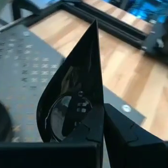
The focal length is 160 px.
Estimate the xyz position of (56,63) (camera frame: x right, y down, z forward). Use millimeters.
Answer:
(-34, -26, 202)

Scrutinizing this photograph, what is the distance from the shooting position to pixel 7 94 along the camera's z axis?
16.5 centimetres

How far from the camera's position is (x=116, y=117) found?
8.1 centimetres

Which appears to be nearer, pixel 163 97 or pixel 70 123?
pixel 70 123

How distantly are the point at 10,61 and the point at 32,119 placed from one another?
83mm

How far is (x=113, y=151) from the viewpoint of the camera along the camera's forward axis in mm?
78

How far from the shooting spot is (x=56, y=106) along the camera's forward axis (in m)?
0.122

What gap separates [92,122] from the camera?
7.6 cm

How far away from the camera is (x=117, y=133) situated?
7.0 centimetres

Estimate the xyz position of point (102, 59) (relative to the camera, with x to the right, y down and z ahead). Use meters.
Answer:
(0.052, -0.066, 0.425)

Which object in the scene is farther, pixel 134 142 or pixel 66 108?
pixel 66 108

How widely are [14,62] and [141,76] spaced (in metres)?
0.325

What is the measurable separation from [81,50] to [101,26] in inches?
17.10

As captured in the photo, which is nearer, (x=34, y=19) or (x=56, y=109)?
(x=56, y=109)

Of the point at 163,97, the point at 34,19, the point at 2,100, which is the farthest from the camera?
the point at 34,19

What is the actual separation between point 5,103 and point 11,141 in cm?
4.8

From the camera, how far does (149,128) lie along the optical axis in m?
0.326

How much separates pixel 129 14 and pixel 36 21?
14.13 inches

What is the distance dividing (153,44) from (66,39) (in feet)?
0.862

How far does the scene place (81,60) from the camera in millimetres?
111

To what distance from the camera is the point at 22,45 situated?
0.211 meters

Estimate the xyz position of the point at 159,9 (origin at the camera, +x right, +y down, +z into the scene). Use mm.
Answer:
(1143, -1120, 2316)

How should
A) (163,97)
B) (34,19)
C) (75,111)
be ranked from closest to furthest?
(75,111)
(163,97)
(34,19)
